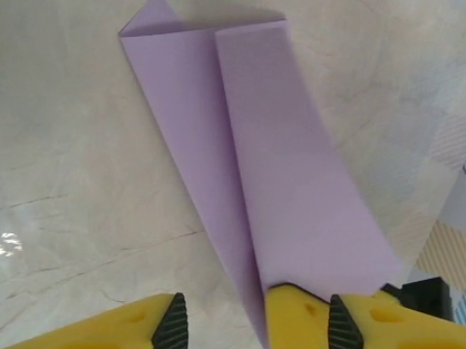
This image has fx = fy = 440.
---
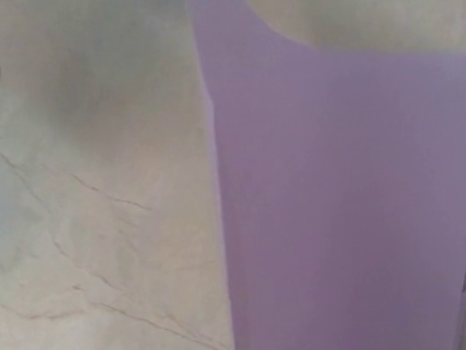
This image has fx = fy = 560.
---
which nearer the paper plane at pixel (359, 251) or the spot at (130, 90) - The paper plane at pixel (359, 251).
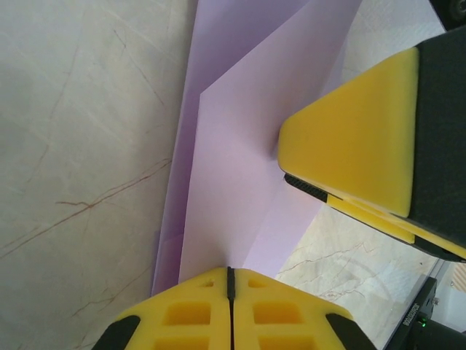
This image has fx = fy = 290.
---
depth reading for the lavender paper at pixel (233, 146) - 10.2 cm.
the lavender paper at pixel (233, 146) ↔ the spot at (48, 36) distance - 6.1 cm.
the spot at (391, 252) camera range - 26.7 cm.
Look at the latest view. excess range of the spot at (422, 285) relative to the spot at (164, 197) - 31.0 cm.
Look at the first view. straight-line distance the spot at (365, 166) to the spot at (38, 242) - 24.7 cm.
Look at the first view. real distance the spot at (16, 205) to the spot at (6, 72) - 3.8 cm.
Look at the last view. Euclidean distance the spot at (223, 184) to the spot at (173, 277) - 3.6 cm.
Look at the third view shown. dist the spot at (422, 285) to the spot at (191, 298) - 45.0 cm.
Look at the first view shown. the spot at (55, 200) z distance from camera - 13.3 cm.
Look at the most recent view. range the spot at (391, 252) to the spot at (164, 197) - 25.7 cm.
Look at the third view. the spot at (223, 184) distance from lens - 10.3 cm.
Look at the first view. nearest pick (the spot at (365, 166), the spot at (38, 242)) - The spot at (38, 242).
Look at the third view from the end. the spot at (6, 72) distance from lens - 10.6 cm.
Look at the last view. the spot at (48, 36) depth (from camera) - 6.2 cm.
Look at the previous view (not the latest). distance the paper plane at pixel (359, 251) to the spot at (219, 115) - 6.9 cm.
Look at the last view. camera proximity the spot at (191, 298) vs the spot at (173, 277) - The spot at (191, 298).
